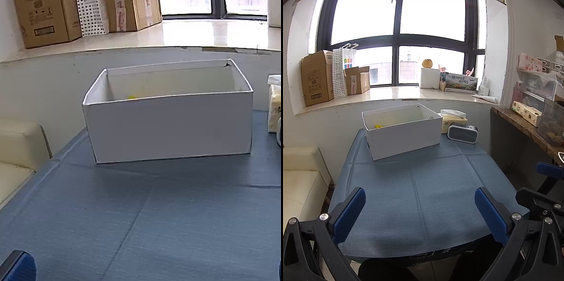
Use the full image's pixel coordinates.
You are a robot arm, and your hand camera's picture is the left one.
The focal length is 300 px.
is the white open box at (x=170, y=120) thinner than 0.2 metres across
no
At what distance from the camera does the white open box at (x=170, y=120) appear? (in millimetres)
approximately 482 millimetres
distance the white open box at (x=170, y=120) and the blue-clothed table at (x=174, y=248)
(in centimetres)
approximately 21.6 centimetres
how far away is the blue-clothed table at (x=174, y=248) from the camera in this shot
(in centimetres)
approximately 36.5 centimetres
